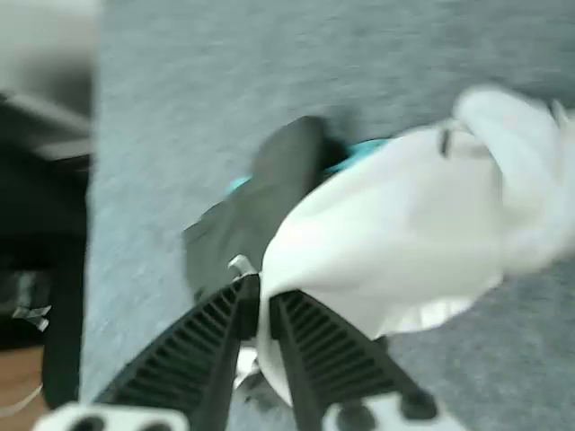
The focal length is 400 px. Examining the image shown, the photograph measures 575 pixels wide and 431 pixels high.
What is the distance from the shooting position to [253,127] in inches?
14.41

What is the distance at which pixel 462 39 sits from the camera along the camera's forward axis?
296 millimetres

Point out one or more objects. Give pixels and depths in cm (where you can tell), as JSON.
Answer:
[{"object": "white shirt", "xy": [405, 251]}, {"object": "dark grey shirt", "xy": [264, 203], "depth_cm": 27.1}]

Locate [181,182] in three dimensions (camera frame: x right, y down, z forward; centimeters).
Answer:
(-10.2, -3.3, 39.7)

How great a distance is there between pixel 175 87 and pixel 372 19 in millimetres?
201

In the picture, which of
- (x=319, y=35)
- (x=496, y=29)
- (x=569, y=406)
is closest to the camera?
(x=569, y=406)

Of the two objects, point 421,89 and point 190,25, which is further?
point 190,25

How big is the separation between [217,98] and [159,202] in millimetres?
118

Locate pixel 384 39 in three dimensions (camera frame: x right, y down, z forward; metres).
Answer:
(0.078, -0.140, 0.321)

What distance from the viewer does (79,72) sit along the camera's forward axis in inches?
34.80

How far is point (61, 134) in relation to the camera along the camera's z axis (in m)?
1.154

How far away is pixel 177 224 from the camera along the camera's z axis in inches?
15.54

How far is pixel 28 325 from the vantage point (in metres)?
1.055

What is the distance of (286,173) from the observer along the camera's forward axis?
268 mm

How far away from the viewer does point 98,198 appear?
1.458 feet

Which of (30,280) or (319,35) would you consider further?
(30,280)

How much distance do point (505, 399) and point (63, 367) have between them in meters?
0.895
